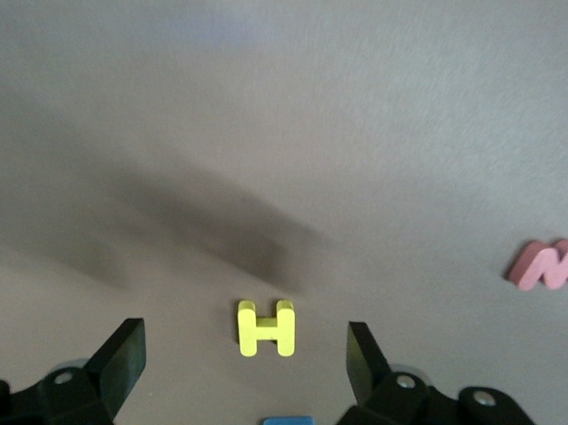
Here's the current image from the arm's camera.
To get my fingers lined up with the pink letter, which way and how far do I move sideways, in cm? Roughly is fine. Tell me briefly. 14 cm to the right or so.
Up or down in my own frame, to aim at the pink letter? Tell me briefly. It's up.
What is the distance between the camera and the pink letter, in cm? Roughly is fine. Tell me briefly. It's about 18 cm away.
